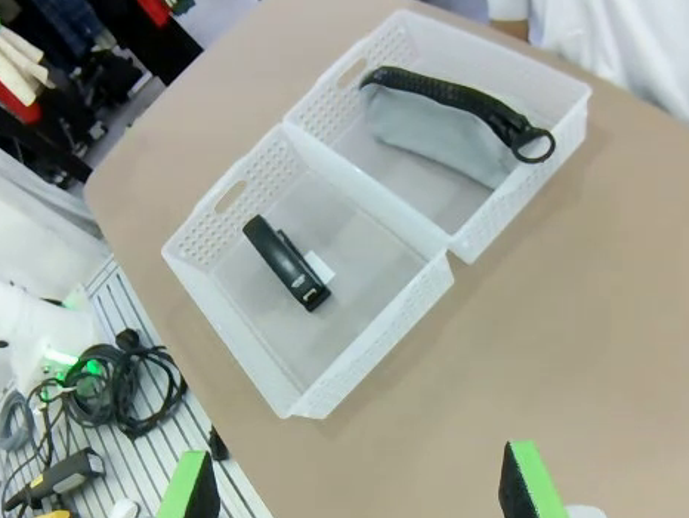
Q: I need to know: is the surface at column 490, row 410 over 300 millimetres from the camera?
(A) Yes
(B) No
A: A
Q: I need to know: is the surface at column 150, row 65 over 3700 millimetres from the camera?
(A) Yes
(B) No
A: B
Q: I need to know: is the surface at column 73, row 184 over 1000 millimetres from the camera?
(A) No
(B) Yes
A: B
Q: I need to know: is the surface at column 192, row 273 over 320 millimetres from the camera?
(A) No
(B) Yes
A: B
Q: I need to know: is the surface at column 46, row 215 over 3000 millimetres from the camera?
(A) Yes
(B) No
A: B
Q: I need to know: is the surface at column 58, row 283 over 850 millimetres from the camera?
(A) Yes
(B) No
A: A
